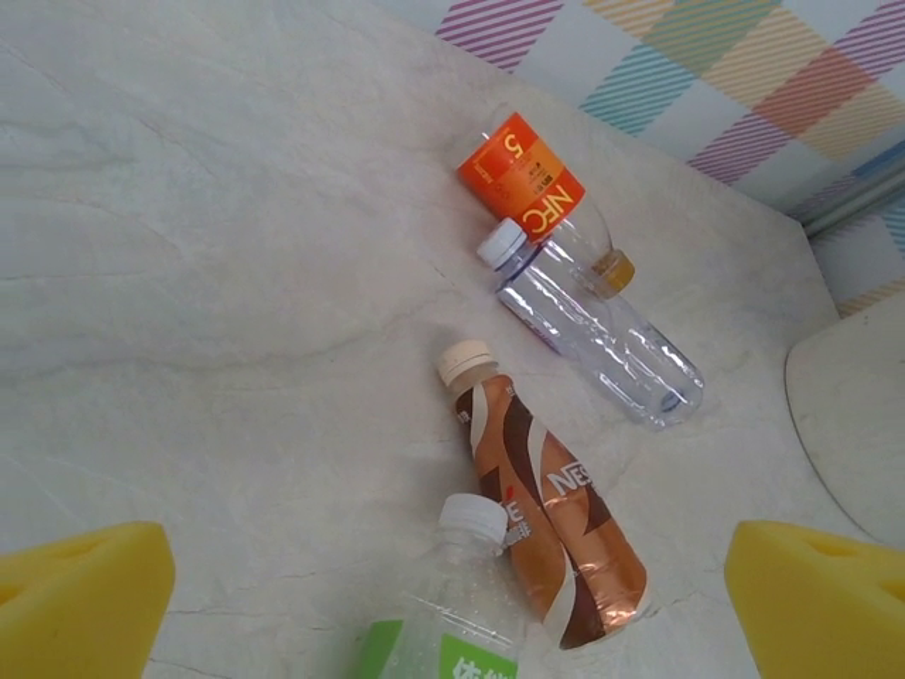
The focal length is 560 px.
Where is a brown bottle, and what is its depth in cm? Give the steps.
Location: (583, 576)
Edge pixels: (450, 349), (614, 632)
Size in the image = sqrt((614 - 450)^2 + (632 - 349)^2) = 327 px
Physical size: about 16.1 cm
Depth = focal length * physical size / size in the image = 560 * 16.1 / 327 = 27.6 cm
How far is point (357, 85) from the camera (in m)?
0.407
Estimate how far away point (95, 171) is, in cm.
27.8
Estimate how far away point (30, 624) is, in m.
0.064
